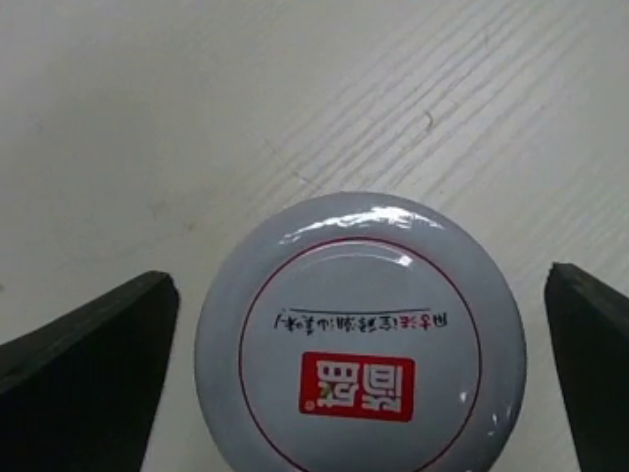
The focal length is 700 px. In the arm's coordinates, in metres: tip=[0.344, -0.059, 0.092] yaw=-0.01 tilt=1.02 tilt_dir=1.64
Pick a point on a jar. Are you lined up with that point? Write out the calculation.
Jar: at (359, 361)
Going straight down, the gripper lands at: (359, 283)
Gap right in the picture ~ 0.003 m
Gap up in the picture ~ -0.014 m
Picture right, in the arm's axes = (cos(yaw), sin(yaw)) = (cos(-0.01), sin(-0.01)) = (1.000, -0.010)
Picture up, in the arm's axes = (-sin(yaw), cos(yaw)) = (0.010, 1.000)
Move = gap right * picture right + gap up * picture up = 0.003 * (1.000, -0.010) + (-0.014) * (0.010, 1.000) = (0.003, -0.014) m
New position = tip + move = (0.344, -0.059) + (0.003, -0.014) = (0.347, -0.073) m
Distance to move = sqrt(0.003**2 + (-0.014)**2) = 0.014 m
Lined up (within 0.02 m)? 0.014 < 0.02, so yes
